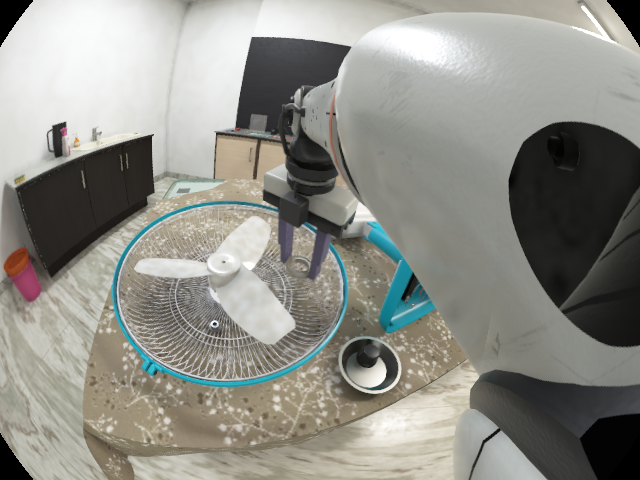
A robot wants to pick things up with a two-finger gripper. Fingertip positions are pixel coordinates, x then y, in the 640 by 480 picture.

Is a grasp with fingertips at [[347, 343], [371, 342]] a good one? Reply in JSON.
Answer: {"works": false, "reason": "too_narrow"}

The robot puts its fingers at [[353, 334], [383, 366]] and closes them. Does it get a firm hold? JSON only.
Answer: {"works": true}

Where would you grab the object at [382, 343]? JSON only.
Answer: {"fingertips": [[339, 343], [375, 371]]}

